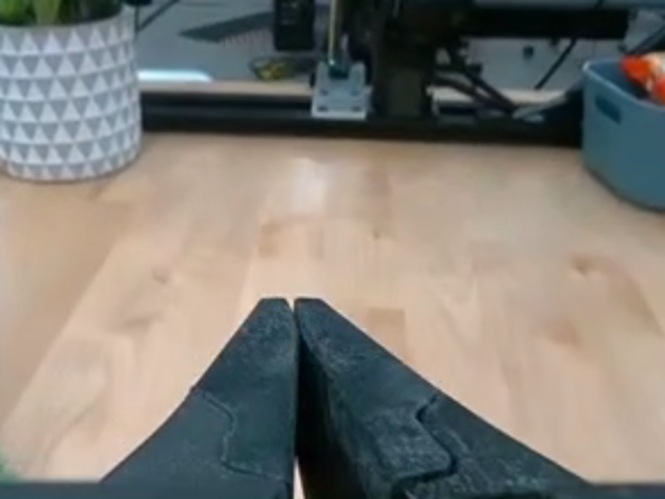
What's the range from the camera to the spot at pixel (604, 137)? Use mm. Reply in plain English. Around 592 mm.
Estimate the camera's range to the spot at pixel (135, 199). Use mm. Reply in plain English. I'd estimate 552 mm.
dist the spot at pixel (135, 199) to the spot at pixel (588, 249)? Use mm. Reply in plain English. Straight line: 322 mm.
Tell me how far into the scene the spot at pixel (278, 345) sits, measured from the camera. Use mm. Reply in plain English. I'd estimate 89 mm.
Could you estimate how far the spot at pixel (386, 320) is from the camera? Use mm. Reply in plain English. Somewhere near 426 mm.
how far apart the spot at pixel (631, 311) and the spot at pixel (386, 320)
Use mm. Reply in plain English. That's roughly 141 mm.
